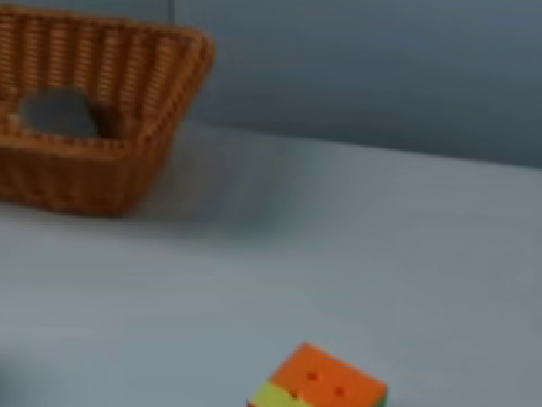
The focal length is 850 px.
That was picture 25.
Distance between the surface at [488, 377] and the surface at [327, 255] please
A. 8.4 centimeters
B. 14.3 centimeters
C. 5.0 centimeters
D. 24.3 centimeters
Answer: B
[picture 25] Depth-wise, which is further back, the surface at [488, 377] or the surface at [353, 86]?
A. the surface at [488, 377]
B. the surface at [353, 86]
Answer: B
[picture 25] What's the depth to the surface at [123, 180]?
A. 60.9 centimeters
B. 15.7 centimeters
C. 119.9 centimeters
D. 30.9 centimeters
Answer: A
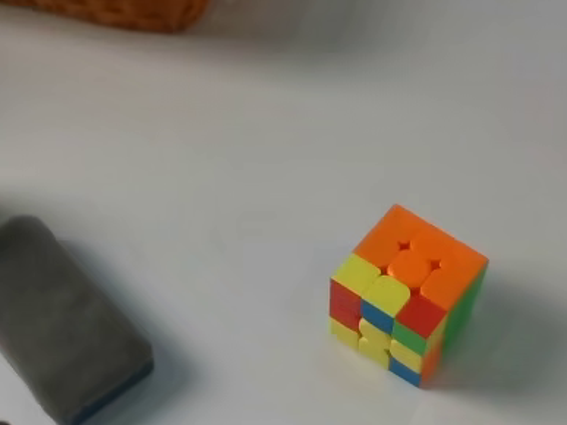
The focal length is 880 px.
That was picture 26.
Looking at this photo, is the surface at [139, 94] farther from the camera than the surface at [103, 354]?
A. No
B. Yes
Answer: B
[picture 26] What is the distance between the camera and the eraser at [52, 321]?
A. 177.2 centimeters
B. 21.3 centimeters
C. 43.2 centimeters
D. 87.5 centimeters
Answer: C
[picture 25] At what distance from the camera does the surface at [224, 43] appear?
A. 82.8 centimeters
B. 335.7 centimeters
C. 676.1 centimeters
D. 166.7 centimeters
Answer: A
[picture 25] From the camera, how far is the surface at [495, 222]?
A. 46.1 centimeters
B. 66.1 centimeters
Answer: B
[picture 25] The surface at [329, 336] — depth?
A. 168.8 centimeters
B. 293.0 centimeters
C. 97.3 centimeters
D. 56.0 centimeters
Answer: D
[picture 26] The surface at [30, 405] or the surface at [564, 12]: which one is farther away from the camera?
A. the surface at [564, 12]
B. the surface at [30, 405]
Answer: A
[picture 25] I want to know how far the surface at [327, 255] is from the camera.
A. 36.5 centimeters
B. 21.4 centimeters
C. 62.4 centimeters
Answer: C
